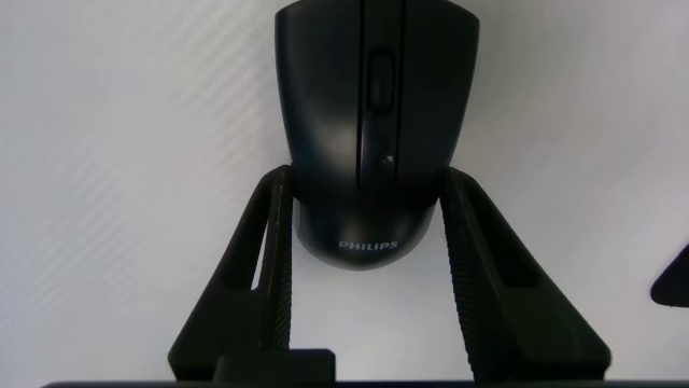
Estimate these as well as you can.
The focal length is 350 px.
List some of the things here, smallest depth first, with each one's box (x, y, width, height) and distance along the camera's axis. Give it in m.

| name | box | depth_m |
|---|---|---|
| black plastic object | [440, 168, 170, 214] | 0.070 |
| black plastic object | [168, 166, 125, 214] | 0.073 |
| black plastic object | [651, 245, 38, 62] | 0.191 |

